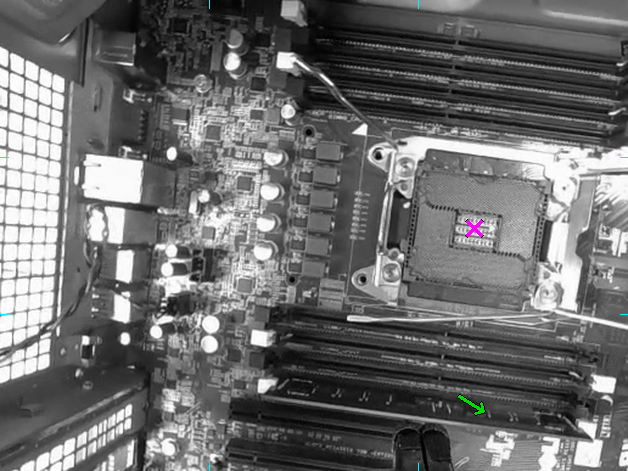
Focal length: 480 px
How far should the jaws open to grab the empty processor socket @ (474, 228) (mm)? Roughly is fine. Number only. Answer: 57
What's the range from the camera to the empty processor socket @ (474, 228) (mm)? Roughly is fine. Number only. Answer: 214
